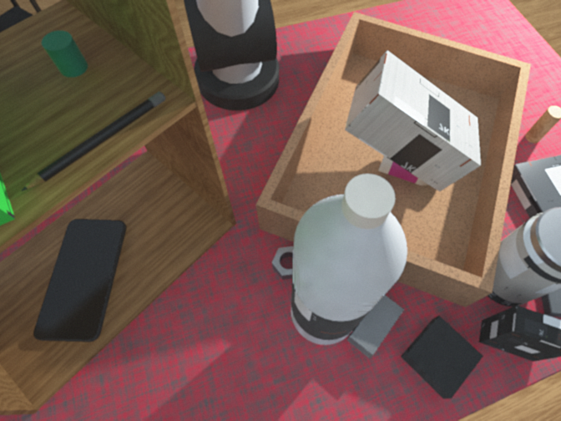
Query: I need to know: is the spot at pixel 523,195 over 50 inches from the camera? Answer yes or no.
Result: no
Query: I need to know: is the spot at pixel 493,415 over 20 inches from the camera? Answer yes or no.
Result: yes
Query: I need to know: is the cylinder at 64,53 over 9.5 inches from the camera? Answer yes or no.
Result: yes
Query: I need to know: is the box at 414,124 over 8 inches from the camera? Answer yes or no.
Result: yes
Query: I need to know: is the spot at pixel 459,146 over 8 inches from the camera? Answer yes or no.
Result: yes
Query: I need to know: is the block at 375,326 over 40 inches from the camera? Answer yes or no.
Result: no
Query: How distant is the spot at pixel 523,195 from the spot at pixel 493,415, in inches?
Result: 34.5
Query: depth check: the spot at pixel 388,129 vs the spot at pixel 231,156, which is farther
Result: spot at pixel 231,156
